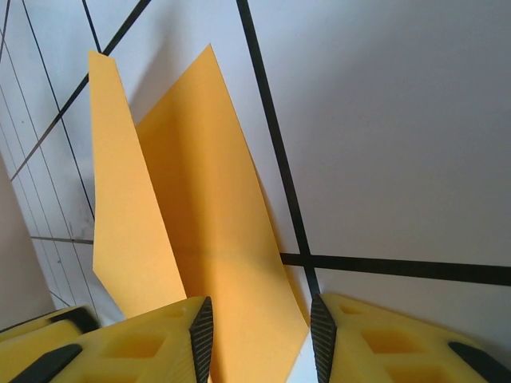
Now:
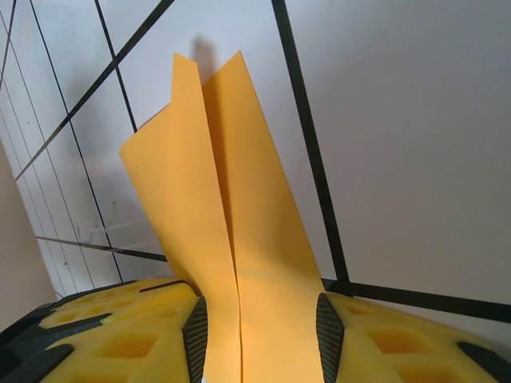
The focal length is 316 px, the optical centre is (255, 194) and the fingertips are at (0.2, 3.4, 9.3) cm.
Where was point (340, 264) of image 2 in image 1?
[302, 239]
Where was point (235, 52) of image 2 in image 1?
[205, 45]
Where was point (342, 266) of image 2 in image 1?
[303, 240]
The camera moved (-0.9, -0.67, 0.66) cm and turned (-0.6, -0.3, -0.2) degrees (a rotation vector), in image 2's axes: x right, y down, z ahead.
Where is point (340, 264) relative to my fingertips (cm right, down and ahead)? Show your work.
Same point in image 1: (302, 239)
Lens distortion: small
Corrected for the turn = (302, 239) rotated by (0.6, 0.3, 0.2) degrees = (303, 236)
Parallax in x = 303 - 340 = -37 px
Pixels from centre = 303 - 255 = 48 px
Depth = (focal length × move right - pixels from centre × move ahead) / parallax = (316 × (-0.9) - 48 × 0.66) / (-37) = (-284.4 - 31.68) / (-37) = -316.08 / (-37) = 8.5 cm
Right of the camera = (x - centre x) × depth / focal length = (340 - 255) × 8.5 / 316 = 2.3 cm
Down from the camera = (y - centre y) × depth / focal length = (264 - 194) × 8.5 / 316 = 1.9 cm
Offset = (right, down, depth) - fingertips = (2.3, 1.9, 8.5) - (0.2, 3.4, 9.3) = (2.1, -1.5, -0.8) cm
Would the fingertips close on that exact spot? maybe
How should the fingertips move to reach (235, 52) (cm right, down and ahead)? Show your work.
Same point in image 1: (205, 45)
Lens distortion: small
Corrected for the turn = (205, 45) rotated by (0.6, 0.3, 0.2) degrees = (207, 41)
Parallax in x = 207 - 235 = -28 px
Pixels from centre = 207 - 255 = -48 px
Depth = (focal length × move right - pixels from centre × move ahead) / parallax = (316 × (-0.9) - (-48) × 0.66) / (-28) = (-284.4 - (-31.68)) / (-28) = -252.72 / (-28) = 9.0 cm
Right of the camera = (x - centre x) × depth / focal length = (235 - 255) × 9.0 / 316 = -0.6 cm
Down from the camera = (y - centre y) × depth / focal length = (52 - 194) × 9.0 / 316 = -4.0 cm
Offset = (right, down, depth) - fingertips = (-0.6, -4.0, 9.0) - (0.2, 3.4, 9.3) = (-0.8, -7.4, -0.3) cm
Would the fingertips close on that exact spot? no
